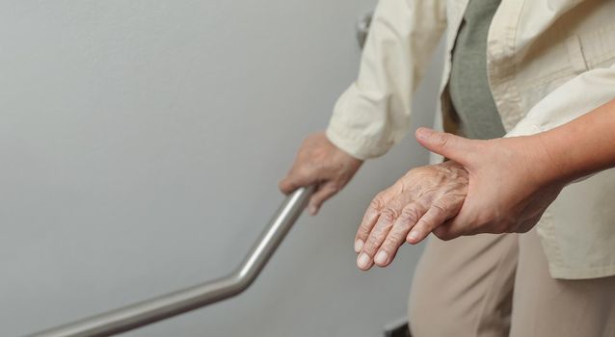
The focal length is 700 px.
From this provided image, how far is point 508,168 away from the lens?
0.56m

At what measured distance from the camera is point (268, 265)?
1206mm

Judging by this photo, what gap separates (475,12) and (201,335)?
0.70 metres

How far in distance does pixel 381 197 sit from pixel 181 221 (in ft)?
1.74

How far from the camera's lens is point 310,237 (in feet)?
4.09

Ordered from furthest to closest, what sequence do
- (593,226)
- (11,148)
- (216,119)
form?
(216,119), (11,148), (593,226)

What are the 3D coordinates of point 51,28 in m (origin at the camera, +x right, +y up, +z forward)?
(-0.31, 0.17, 0.84)

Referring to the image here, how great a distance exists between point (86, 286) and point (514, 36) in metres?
0.68

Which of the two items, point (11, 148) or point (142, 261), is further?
point (142, 261)

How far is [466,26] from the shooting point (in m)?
0.78

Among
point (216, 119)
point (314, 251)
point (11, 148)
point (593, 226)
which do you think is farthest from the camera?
point (314, 251)

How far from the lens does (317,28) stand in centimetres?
108

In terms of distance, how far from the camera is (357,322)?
56.5 inches

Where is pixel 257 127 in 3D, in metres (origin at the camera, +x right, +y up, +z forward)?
(-0.08, 0.06, 1.08)

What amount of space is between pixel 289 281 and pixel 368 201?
8.2 inches

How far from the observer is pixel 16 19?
817mm

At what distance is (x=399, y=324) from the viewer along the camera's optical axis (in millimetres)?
1514

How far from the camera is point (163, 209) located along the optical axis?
104cm

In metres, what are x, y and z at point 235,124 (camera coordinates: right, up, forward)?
(-0.11, 0.07, 1.05)

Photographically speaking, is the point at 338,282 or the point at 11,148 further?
the point at 338,282

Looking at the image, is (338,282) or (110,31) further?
(338,282)

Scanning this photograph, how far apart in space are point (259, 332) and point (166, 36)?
571mm

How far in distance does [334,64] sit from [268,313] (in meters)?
0.45
